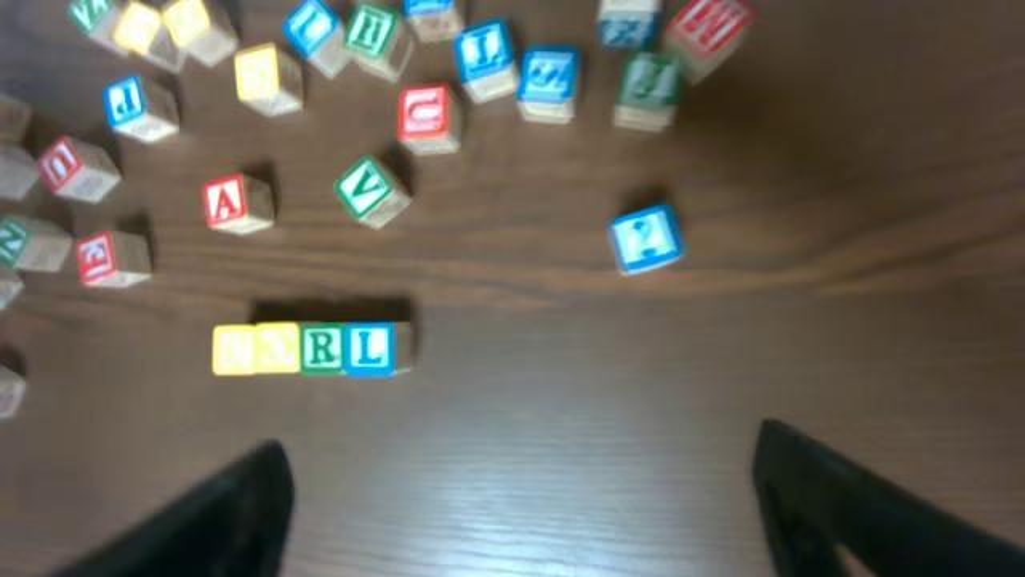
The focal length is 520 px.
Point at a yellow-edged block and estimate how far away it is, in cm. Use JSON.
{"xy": [276, 334], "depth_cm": 31.6}
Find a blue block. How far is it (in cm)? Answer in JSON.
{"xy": [649, 247], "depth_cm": 27.7}
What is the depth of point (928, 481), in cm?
27.1
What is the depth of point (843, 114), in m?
0.292
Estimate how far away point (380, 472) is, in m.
0.330
